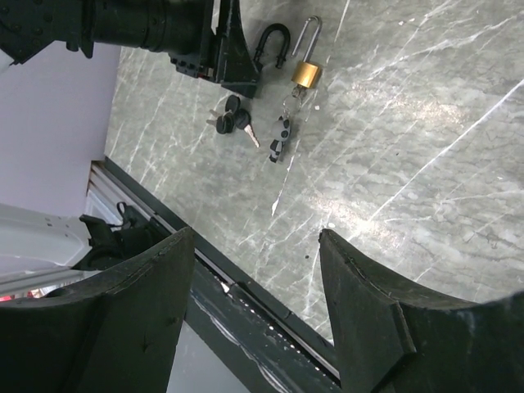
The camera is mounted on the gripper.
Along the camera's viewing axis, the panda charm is 398 millimeters out.
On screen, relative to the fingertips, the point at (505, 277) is lower.
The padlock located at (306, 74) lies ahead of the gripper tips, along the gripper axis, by 275 millimeters.
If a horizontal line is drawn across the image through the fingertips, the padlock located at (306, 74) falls above it.
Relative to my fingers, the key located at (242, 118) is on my left.
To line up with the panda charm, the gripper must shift right.
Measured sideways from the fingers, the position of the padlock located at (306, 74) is 49 millimeters right.
